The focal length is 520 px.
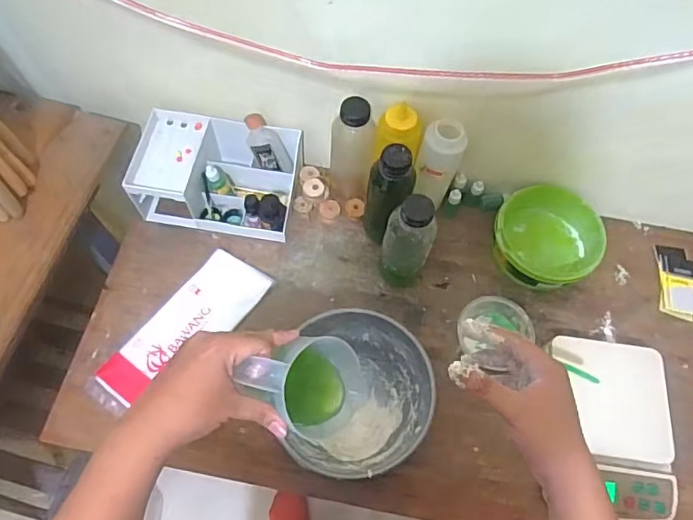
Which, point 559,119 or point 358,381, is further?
point 559,119

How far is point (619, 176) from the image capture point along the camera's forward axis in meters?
0.860

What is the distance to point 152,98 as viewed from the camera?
0.793 meters

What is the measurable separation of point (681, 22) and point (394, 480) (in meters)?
0.733

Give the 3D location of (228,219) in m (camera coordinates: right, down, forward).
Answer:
(-0.185, -0.063, 0.812)

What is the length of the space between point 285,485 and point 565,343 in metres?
0.420

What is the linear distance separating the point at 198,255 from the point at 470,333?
0.459 metres

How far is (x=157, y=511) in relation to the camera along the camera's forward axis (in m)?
1.278

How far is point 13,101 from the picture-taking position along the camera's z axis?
0.822 m

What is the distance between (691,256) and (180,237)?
805mm

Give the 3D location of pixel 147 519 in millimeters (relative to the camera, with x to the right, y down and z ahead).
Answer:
(-491, 641, 1273)

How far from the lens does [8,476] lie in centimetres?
101.8

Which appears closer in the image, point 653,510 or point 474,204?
point 653,510

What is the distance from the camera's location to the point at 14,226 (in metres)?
0.710

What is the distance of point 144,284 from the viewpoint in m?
0.756

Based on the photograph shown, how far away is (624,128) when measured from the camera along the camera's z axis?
0.815m

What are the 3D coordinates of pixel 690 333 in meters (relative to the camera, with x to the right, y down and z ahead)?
(0.512, 0.109, 0.767)

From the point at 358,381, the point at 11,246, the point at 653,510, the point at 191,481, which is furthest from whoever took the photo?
the point at 191,481

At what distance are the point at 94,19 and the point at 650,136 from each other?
830 millimetres

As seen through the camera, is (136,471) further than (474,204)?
No

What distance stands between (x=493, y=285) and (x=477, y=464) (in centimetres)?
25.8

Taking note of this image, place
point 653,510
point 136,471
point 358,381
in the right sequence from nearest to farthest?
point 136,471 < point 358,381 < point 653,510

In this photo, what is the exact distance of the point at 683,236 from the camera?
0.842 meters
